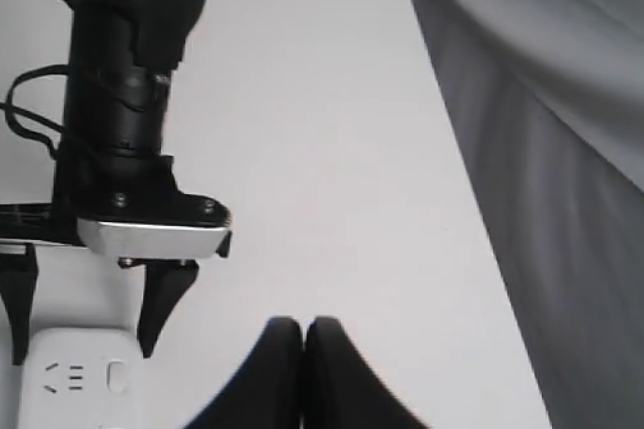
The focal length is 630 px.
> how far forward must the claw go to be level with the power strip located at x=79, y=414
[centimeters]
Still 22 centimeters.
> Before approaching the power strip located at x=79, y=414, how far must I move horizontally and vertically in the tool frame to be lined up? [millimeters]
You'd move 129 millimeters to the left and 171 millimeters down.
